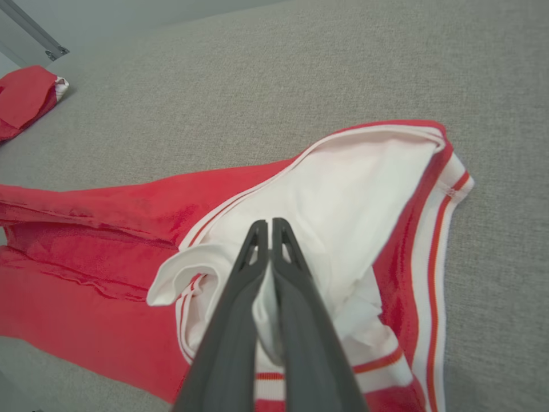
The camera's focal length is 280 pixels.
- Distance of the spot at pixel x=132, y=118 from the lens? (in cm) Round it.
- roughly 30 cm
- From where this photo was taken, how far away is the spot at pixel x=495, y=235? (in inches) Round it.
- roughly 6 in
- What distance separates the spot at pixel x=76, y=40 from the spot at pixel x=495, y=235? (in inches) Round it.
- roughly 44 in
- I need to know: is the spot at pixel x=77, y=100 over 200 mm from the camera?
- yes
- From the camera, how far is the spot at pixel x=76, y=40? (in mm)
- roughly 813 mm
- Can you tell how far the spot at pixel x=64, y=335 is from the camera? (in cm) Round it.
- roughly 22 cm
